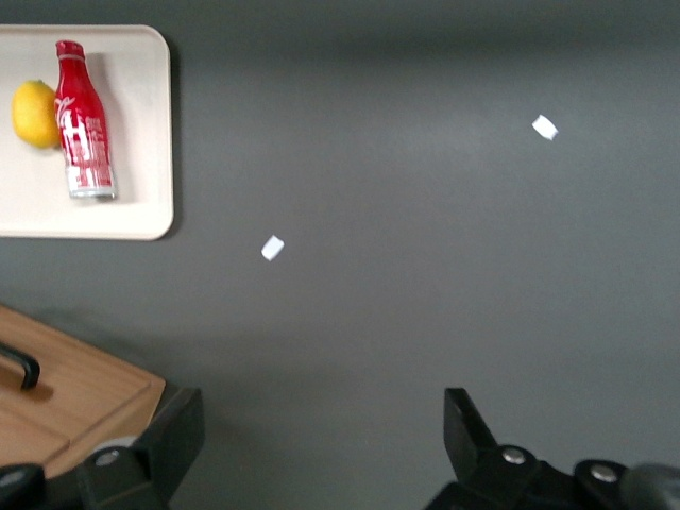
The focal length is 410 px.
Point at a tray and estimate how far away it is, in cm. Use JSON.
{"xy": [129, 55], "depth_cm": 52.6}
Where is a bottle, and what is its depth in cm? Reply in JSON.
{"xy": [79, 111], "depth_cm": 49.1}
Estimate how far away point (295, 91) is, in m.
0.523
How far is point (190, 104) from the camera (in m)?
0.529
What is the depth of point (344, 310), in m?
0.541
